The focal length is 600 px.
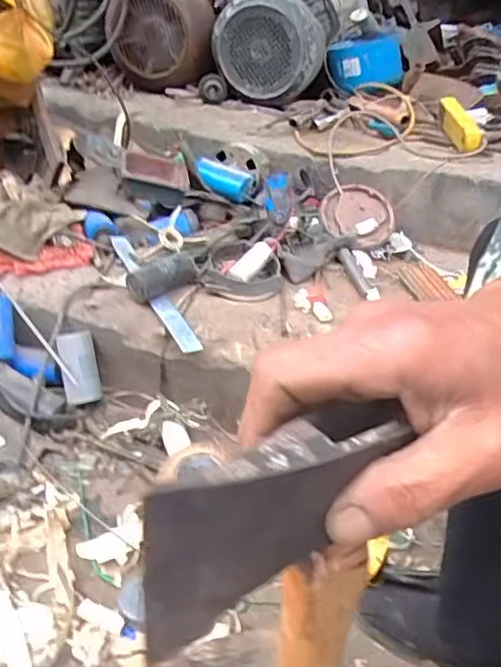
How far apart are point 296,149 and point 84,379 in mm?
711

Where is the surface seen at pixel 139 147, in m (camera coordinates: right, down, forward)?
(-0.255, -0.433, 1.394)

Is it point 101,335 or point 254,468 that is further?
point 101,335

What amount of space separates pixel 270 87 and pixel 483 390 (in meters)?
1.410

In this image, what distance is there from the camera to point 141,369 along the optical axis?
3.076 ft

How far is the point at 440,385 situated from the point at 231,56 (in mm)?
1430

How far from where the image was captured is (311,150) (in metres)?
1.297

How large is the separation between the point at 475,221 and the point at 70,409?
0.856m

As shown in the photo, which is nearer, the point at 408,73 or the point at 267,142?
the point at 267,142

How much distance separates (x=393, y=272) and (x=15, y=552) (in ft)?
2.497

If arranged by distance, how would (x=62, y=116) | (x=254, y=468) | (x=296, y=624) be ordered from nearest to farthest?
(x=254, y=468), (x=296, y=624), (x=62, y=116)

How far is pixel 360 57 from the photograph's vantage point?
149.5 cm

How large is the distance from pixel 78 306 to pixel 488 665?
72.4cm

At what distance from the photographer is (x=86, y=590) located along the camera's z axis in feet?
2.310

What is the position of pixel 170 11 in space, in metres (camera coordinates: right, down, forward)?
(-0.201, -0.811, 1.495)

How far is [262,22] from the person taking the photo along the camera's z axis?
1.399 metres

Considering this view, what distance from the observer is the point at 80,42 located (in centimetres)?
151.7

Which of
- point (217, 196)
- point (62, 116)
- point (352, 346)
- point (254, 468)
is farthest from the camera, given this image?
point (62, 116)

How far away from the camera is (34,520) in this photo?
78.1cm

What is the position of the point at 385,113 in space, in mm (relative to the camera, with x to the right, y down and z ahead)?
(325, -530, 1404)

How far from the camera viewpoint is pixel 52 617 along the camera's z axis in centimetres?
66.5

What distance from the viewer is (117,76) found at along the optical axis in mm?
1580

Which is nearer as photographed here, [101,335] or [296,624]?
[296,624]
